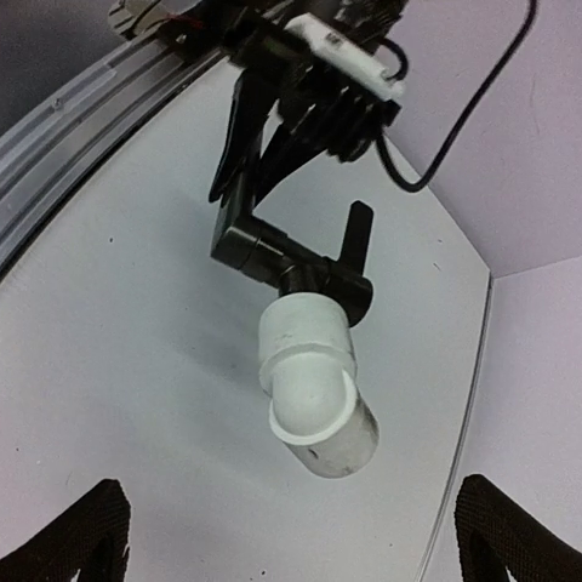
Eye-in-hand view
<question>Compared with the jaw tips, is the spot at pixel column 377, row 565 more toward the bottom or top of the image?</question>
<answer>bottom</answer>
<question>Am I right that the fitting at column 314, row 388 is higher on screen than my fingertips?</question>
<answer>yes</answer>
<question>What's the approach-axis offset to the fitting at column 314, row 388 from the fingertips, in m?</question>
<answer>0.042 m</answer>
